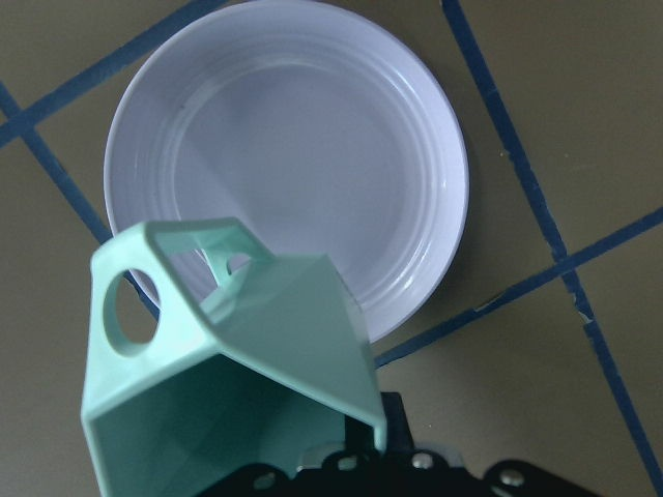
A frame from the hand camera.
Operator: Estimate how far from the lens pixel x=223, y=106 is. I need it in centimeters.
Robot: 27.2 cm.
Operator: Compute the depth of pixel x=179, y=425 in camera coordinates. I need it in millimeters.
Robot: 166 mm.
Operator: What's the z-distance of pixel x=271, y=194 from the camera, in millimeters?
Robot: 289 mm.
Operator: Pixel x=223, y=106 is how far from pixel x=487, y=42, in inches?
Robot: 6.0 in.
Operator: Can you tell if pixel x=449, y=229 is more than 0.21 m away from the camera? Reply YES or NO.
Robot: YES.
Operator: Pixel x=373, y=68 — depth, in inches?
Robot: 10.4 in.
